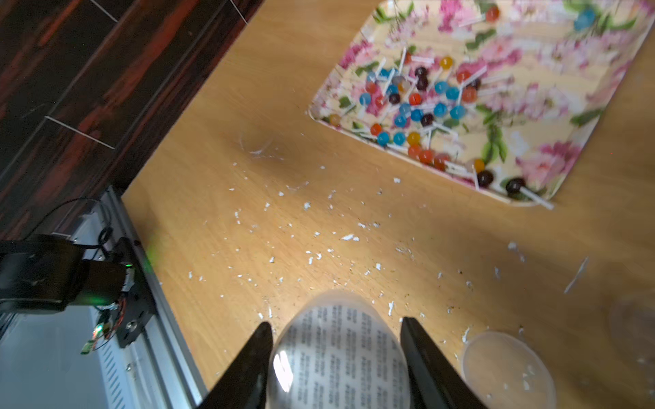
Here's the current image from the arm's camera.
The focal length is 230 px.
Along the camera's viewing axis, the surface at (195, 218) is 15.4 in out.
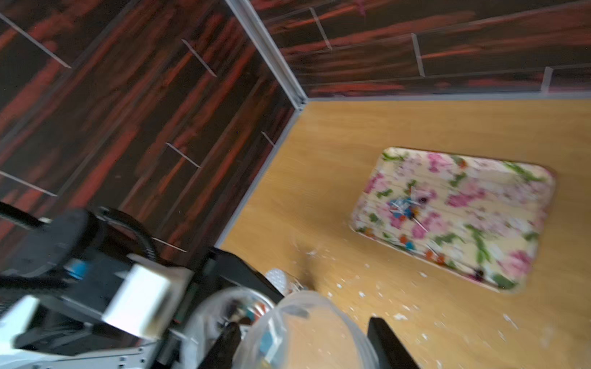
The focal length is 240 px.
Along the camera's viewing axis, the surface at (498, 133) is 18.5 in out.
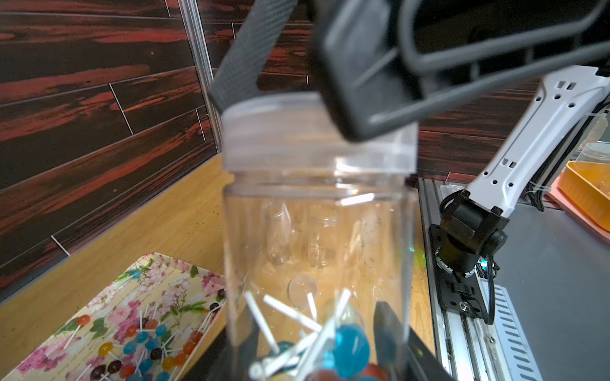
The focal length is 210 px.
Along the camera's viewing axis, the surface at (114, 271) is 16.0 in out.
